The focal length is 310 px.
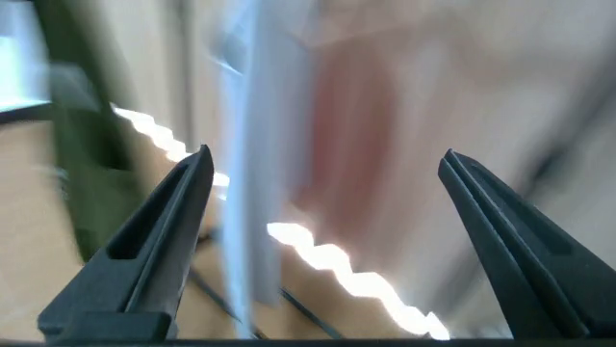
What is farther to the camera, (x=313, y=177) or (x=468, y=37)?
(x=313, y=177)

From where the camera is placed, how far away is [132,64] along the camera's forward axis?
4.093ft

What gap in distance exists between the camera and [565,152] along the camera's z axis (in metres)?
0.581

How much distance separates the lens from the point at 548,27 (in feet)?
1.680

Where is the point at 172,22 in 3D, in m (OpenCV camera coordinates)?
(-0.437, -0.502, 1.005)

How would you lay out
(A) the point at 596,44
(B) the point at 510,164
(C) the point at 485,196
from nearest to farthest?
(C) the point at 485,196 → (A) the point at 596,44 → (B) the point at 510,164

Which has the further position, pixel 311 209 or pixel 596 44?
pixel 311 209

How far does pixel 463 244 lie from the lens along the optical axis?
2.620 ft

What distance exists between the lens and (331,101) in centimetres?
82.3

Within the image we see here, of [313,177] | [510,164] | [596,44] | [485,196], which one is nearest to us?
[485,196]

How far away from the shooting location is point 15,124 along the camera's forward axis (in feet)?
4.738

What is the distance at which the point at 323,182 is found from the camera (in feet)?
3.223

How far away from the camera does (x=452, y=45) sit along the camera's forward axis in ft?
1.978

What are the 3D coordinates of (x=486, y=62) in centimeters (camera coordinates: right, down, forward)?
(33.8, -21.6, 58.3)

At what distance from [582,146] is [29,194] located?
1.674m

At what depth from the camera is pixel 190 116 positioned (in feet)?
3.963

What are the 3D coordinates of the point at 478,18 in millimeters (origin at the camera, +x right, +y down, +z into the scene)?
(310, -286, 558)

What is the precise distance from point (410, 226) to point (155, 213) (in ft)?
2.737

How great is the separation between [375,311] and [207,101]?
908mm

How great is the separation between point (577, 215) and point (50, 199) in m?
1.619

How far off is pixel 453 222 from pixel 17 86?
2.031 meters

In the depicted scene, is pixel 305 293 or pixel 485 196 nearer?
pixel 485 196

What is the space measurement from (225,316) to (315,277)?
0.313 meters
